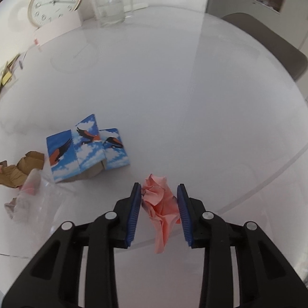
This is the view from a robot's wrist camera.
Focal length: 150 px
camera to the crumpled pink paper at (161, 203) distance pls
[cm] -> 10.7
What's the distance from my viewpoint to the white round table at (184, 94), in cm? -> 19.2
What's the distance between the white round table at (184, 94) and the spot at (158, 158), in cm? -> 10.2
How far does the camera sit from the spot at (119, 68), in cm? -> 21.6
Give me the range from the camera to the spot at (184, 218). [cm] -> 8.2
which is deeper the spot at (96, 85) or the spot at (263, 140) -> spot at (96, 85)
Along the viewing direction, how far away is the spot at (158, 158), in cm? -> 16.0
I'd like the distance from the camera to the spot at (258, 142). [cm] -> 16.6
